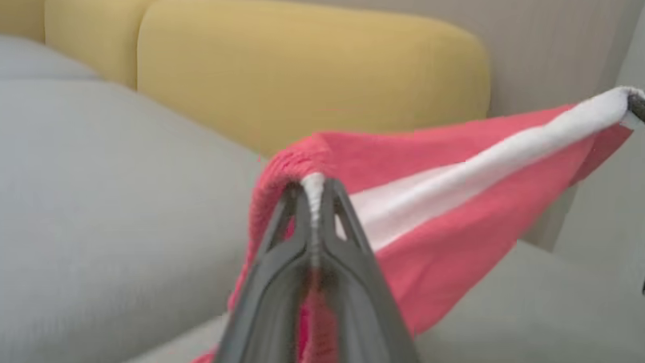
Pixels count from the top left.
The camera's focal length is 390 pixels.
- what is distance of pixel (568, 333) to the camera
Use millimetres.
- roughly 408 millimeters
- Given pixel (234, 127) and pixel (199, 248), return the one closer to the camera.
- pixel (199, 248)
- Compare the depth of pixel (630, 320) and pixel (89, 142); which is closer to the camera?
- pixel (630, 320)
- Pixel (630, 320) from pixel (568, 333), distance, in millimetres?
- roughly 107 millimeters
- Find the depth of pixel (489, 78). Use millimetres.
- roughly 764 millimeters
- Range to pixel (301, 22), in millimetres?
- roughly 829 millimeters
